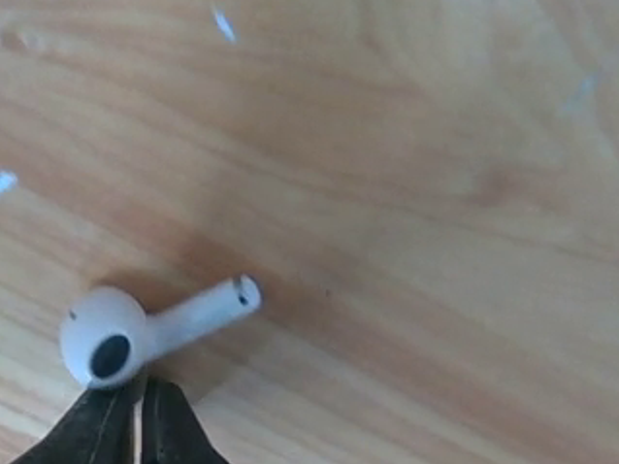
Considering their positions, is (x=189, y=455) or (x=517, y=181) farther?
(x=517, y=181)

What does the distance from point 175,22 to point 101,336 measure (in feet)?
0.17

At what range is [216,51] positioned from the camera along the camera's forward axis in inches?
4.33

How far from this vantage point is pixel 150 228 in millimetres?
126

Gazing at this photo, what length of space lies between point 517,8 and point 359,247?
4.0 cm

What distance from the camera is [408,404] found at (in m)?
0.15

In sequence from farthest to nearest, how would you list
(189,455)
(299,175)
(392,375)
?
1. (392,375)
2. (299,175)
3. (189,455)

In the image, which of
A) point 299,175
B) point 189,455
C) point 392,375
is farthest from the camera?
point 392,375

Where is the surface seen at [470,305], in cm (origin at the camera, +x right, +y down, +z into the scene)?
(2.4, 1.2, 13.4)

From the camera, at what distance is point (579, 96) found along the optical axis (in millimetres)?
114

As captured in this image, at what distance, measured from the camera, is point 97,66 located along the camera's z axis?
0.11m

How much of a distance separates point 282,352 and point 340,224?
0.090ft

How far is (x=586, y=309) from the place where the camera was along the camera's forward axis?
13.4 cm

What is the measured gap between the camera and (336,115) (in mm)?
116

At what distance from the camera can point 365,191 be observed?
4.81 inches

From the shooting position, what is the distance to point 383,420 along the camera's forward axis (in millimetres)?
149

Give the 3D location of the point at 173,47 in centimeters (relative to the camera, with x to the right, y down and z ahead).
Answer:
(-1.8, -2.4, 11.0)

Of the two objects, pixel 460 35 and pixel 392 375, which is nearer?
pixel 460 35

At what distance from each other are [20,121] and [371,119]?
0.05 m

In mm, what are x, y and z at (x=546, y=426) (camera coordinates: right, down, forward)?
(40, 33, 149)

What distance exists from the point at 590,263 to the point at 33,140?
0.272 ft

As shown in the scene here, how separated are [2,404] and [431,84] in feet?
0.32
